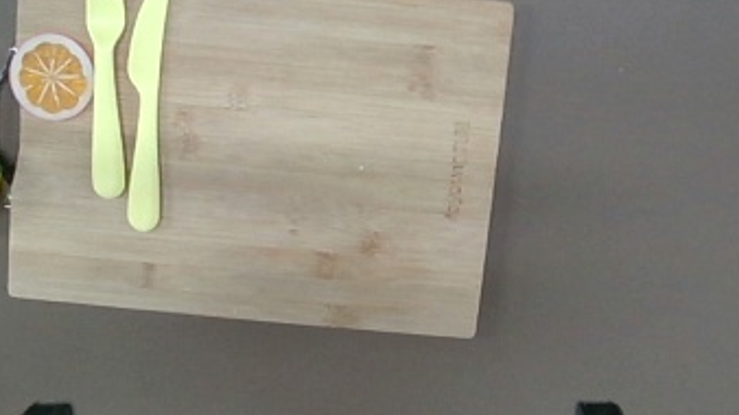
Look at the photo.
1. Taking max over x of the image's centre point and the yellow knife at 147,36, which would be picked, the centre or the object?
the centre
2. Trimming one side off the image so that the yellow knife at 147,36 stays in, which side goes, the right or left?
right
